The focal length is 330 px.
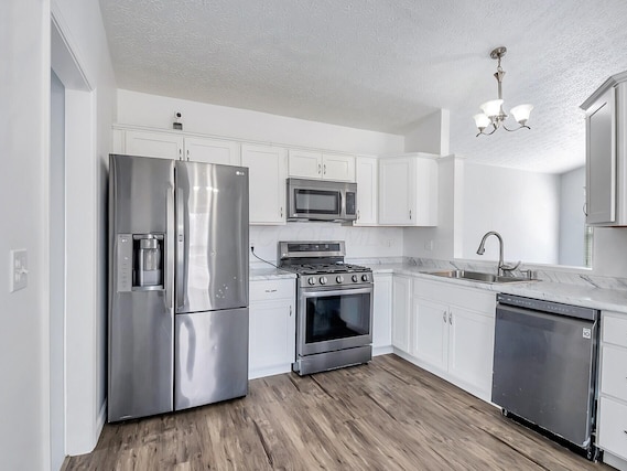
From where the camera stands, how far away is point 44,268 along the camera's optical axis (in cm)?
118

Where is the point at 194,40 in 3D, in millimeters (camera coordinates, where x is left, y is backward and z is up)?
(855, -2411, 1409)

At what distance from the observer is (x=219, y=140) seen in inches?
125

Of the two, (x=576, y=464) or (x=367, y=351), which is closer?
(x=576, y=464)

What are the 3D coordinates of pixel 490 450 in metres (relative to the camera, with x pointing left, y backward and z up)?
(-1.09, -1.97, -1.32)

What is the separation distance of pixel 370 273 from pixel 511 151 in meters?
3.88

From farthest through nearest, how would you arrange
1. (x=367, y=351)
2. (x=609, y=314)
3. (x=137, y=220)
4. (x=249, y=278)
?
(x=367, y=351) > (x=249, y=278) > (x=137, y=220) > (x=609, y=314)

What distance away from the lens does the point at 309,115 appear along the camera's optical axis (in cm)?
377

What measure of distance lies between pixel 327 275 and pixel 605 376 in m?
2.06

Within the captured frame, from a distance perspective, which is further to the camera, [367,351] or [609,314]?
[367,351]

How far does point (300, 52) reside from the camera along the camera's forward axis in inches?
100

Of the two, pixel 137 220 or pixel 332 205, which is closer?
pixel 137 220

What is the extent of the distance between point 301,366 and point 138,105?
2930 mm

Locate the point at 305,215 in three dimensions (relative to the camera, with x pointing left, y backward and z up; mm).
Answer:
(75, -3416, 206)

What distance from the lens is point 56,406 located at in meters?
1.96

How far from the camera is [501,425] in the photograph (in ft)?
7.31

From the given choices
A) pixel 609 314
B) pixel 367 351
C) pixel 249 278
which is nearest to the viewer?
pixel 609 314

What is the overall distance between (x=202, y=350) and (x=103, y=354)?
626mm

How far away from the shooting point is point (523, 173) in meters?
6.58

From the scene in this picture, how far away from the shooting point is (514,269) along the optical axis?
275cm

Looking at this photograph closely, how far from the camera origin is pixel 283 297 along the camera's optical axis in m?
3.07

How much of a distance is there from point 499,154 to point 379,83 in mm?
3612

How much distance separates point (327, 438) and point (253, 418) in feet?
1.88
